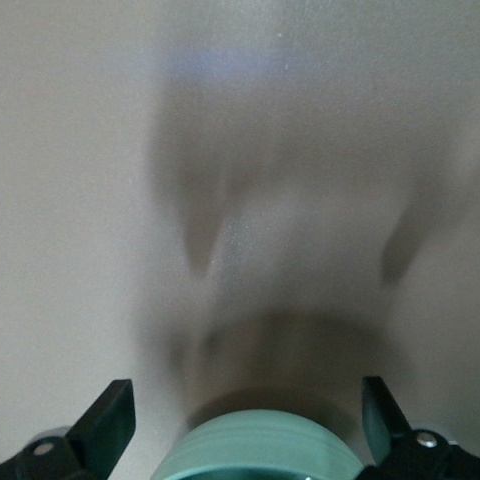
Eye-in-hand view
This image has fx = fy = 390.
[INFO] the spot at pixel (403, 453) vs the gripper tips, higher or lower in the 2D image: lower
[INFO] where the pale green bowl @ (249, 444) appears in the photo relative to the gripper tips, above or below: below
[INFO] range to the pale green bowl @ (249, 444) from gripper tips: 4 centimeters
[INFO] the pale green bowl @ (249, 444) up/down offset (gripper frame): 4 centimeters down
